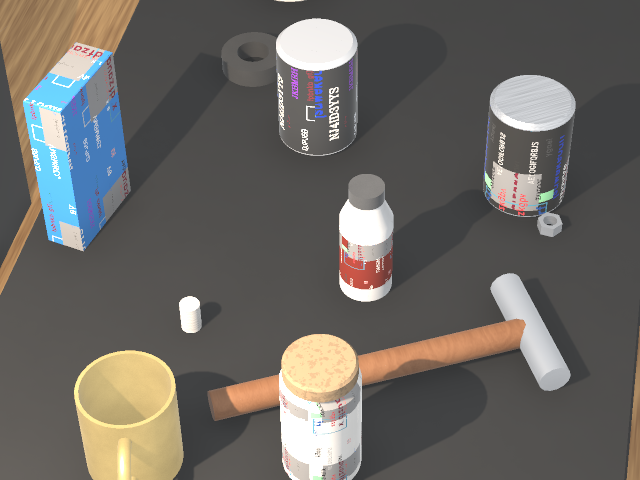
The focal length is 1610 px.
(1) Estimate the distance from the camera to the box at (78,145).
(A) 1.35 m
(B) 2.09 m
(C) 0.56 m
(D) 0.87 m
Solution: (A)
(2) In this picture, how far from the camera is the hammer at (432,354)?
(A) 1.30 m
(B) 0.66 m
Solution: (A)
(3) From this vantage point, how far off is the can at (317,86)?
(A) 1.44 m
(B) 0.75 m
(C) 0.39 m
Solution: (A)
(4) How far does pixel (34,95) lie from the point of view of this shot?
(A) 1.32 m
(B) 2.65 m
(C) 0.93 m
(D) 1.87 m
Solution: (A)
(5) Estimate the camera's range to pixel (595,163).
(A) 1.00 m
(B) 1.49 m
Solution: (B)
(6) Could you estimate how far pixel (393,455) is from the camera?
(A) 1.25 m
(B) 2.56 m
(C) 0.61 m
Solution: (A)
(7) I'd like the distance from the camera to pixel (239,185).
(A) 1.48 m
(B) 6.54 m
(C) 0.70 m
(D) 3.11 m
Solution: (A)
